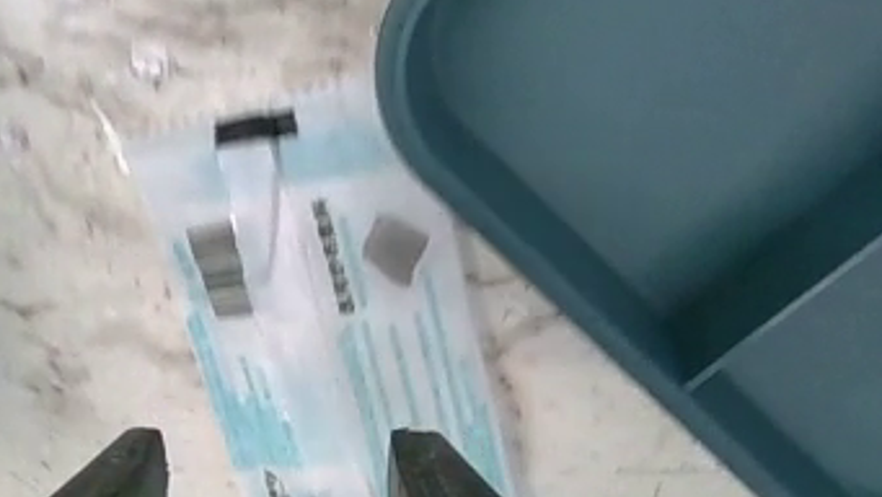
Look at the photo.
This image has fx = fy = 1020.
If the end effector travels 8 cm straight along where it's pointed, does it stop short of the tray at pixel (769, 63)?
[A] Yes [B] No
B

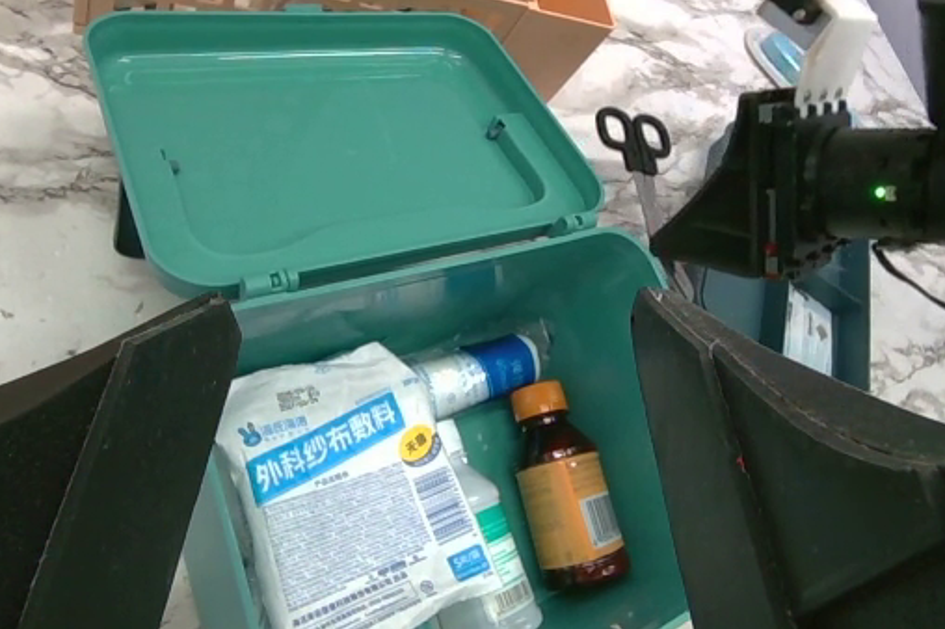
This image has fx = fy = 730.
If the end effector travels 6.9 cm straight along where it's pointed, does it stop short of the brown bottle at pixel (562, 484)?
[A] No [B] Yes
A

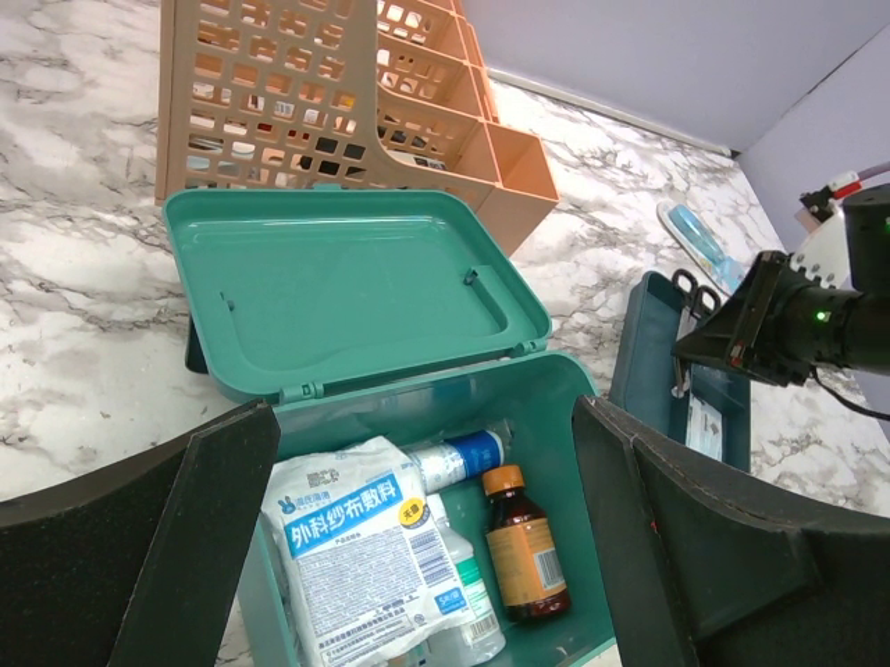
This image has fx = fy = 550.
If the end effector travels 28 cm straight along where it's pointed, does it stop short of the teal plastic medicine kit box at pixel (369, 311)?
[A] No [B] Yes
A

